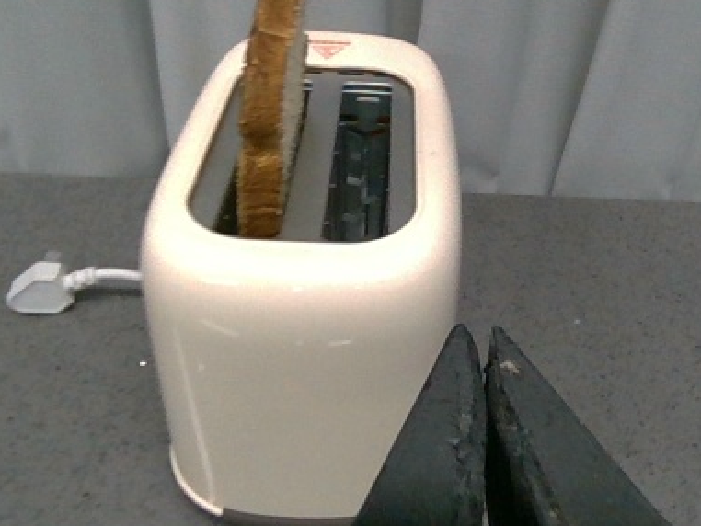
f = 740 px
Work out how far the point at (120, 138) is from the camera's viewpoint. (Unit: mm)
roughly 596 millimeters
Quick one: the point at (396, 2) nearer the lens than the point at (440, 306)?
no
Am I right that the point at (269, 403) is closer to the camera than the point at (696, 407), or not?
yes
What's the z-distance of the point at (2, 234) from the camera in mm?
roughly 550 millimeters
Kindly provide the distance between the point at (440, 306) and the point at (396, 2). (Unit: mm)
roughly 304 millimeters
